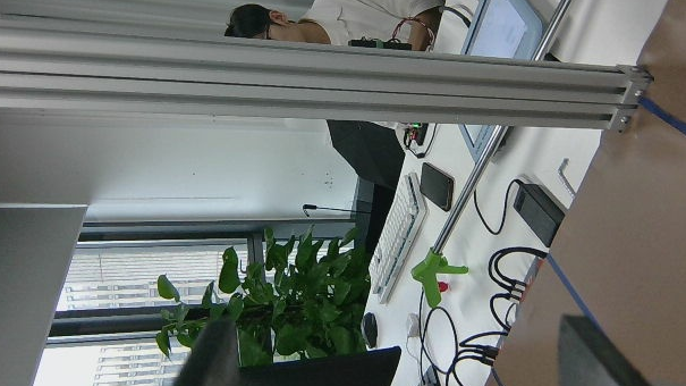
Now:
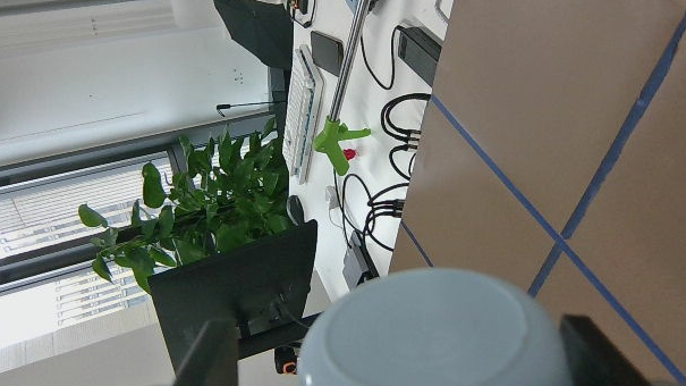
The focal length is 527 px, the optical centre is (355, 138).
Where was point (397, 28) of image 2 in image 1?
[515, 181]
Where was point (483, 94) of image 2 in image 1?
[605, 268]
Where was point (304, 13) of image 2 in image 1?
[419, 144]
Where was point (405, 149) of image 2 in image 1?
[507, 297]
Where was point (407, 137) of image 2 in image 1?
[511, 287]
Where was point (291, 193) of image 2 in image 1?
[369, 310]
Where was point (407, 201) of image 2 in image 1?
[503, 353]
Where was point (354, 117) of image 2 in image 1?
[454, 252]
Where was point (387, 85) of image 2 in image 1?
[494, 230]
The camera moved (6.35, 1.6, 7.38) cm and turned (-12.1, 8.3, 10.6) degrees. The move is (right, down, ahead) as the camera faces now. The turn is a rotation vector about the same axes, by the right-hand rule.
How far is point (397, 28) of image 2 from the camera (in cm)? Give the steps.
Match in image 1: (515, 181)
Lens distortion: small
With the camera's turn undone = (515, 181) rotated by (12.1, -8.3, -10.6) degrees = (431, 47)
Parallax in x = 431 − 397 = 34 px
Pixels from centre = 431 − 355 = 76 px
Depth = (focal length × move right − pixels from centre × move ahead) / parallax = (527 × 6.35 − 76 × 7.38) / 34 = (3346.45 − 560.88) / 34 = 2785.57 / 34 = 81.9 cm
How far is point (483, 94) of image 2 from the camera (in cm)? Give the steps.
Match in image 1: (605, 268)
Lens distortion: small
With the camera's turn undone = (605, 268) rotated by (12.1, -8.3, -10.6) degrees = (521, 113)
Parallax in x = 521 − 483 = 38 px
Pixels from centre = 521 − 355 = 166 px
Depth = (focal length × move right − pixels from centre × move ahead) / parallax = (527 × 6.35 − 166 × 7.38) / 38 = (3346.45 − 1225.08) / 38 = 2121.37 / 38 = 55.8 cm
